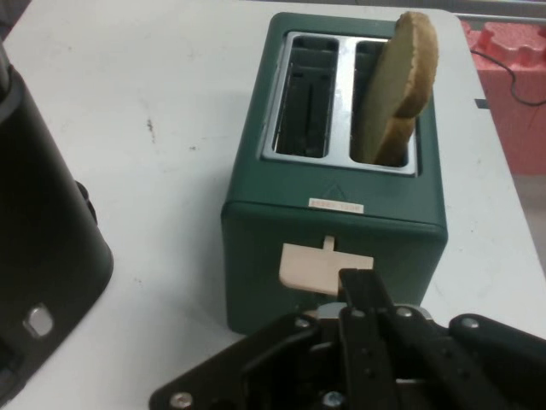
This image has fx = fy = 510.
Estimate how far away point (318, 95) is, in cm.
42.7
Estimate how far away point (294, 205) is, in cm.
28.4
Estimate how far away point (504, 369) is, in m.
0.130
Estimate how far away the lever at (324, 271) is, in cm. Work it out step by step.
Actual size ≈ 3.2 cm
Edges: (321, 293), (331, 236)
Apparent size = √((331 − 321)² + (293 − 236)²) = 58 px
Depth = focal length × actual size ÷ apparent size = 510 × 3.2 ÷ 58 = 28.1 cm
